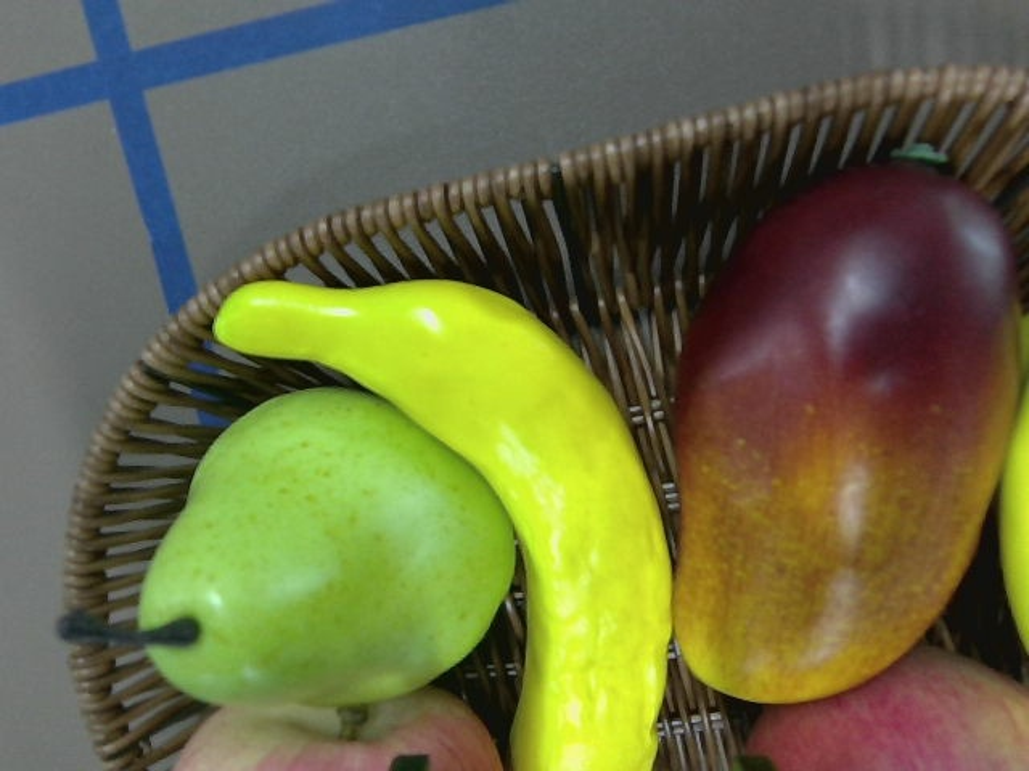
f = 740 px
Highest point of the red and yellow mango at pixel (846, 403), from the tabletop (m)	0.07
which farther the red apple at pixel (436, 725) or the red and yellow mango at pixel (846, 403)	red apple
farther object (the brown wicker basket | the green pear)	brown wicker basket
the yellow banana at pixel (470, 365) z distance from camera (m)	0.15
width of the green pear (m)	0.07
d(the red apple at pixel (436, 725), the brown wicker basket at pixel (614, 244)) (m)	0.12
